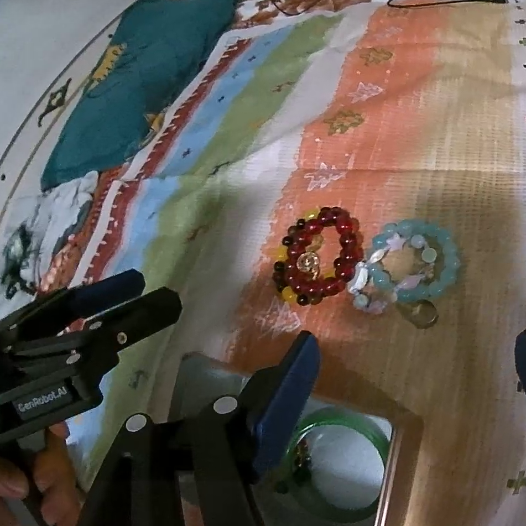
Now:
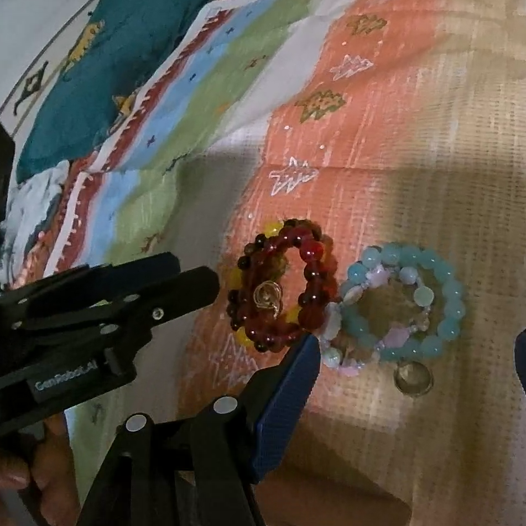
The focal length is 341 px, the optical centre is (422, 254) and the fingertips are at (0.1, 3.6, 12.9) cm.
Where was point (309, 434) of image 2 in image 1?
[342, 366]
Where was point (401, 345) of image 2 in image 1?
[413, 289]
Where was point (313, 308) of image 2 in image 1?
[346, 266]
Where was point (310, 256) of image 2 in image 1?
[344, 229]
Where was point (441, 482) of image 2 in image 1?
[446, 393]
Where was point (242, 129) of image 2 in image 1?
[279, 141]
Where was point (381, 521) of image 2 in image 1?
[398, 442]
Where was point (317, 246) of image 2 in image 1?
[350, 222]
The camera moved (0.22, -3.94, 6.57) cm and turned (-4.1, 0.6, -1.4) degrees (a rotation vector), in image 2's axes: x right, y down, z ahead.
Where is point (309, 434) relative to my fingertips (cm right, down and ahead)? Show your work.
Same point in image 1: (342, 366)
Lens distortion: too large to triangulate
Depth by eye ~ 15.9 cm
Right of the camera ~ -6.1 cm
Down from the camera ~ 9.8 cm
Offset = (right, down, depth) - fingertips = (-6.1, 9.8, 15.9) - (0.1, 3.6, 12.9) = (-6.2, 6.2, 3.0) cm
Between the fingers? no
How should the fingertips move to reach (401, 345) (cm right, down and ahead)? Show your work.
Same point in image 1: (413, 289)
Lens distortion: small
Without the rotation = (413, 289) rotated by (4.1, -0.6, 1.4) degrees = (409, 264)
Parallax in y = 264 - 345 = -81 px
Pixels from centre = 264 - 254 = 10 px
Depth = (focal length * move down - pixels from centre * move ahead) / parallax = (341 * (-3.94) - 10 * 6.57) / (-81) = (-1343.54 - 65.7) / (-81) = -1409.24 / (-81) = 17.4 cm
Right of the camera ~ -1.1 cm
Down from the camera ~ 4.8 cm
Offset = (right, down, depth) - fingertips = (-1.1, 4.8, 17.4) - (0.1, 3.6, 12.9) = (-1.2, 1.2, 4.5) cm
Between the fingers? no
